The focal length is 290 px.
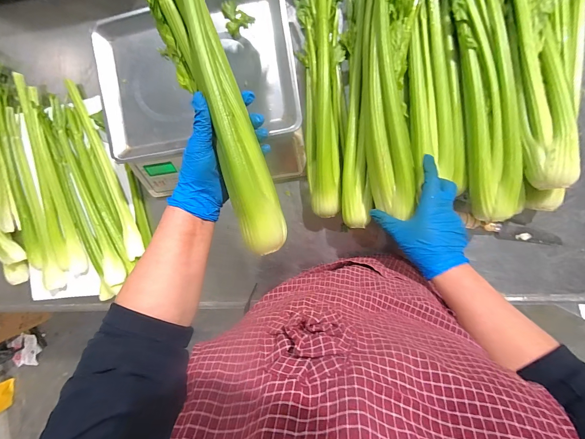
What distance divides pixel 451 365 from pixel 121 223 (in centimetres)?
63.5

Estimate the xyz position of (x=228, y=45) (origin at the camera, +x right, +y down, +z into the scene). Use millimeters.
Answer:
(-105, -283, 461)

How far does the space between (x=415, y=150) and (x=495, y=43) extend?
19.7 cm

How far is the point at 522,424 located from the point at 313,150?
16.97 inches

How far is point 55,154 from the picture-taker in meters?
0.596

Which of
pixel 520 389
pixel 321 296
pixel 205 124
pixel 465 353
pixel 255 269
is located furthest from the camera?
pixel 255 269

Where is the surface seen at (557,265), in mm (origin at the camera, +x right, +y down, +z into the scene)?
(482, 82, 544)

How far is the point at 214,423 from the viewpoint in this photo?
7.10 inches

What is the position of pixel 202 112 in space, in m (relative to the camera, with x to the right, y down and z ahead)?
(-0.103, -0.121, 0.322)

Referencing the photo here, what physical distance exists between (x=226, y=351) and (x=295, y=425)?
8.2 centimetres

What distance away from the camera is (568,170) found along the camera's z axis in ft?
1.381

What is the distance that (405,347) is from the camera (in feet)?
0.700

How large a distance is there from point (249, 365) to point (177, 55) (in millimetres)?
343

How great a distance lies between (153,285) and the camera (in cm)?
33.3

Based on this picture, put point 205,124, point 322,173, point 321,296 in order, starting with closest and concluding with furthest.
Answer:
point 321,296
point 205,124
point 322,173

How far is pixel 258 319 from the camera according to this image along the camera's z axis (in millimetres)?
265

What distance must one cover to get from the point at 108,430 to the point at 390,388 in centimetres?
20.9

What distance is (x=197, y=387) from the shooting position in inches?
7.88

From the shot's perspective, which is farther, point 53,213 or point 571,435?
point 53,213

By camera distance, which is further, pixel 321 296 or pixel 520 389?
pixel 321 296

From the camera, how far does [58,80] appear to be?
62.5 centimetres

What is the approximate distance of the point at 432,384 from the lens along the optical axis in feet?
0.634

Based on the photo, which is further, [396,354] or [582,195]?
[582,195]
